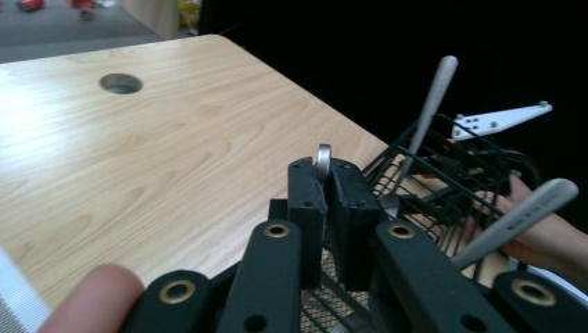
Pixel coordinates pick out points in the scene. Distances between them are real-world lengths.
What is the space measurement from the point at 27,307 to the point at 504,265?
1.518ft

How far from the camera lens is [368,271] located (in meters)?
0.081

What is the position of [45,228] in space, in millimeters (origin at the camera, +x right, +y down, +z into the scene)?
(-196, 48, 235)

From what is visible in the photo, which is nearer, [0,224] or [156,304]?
[156,304]

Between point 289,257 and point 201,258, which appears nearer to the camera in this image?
point 289,257

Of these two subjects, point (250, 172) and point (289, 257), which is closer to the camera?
point (289, 257)

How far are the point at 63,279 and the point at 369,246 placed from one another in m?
0.238

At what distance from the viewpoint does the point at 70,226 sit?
0.241 meters

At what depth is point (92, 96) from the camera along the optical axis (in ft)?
1.170

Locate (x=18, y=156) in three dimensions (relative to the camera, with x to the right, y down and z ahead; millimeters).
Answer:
(-251, -10, 272)

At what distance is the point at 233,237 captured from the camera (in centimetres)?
28.0

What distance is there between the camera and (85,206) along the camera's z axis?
258 mm

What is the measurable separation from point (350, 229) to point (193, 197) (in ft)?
0.813

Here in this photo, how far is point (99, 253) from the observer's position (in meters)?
0.234

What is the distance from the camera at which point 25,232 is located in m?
0.229

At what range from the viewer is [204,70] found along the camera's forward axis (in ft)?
1.555

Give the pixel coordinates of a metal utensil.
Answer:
(323,158)

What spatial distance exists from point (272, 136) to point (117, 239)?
22.2 centimetres
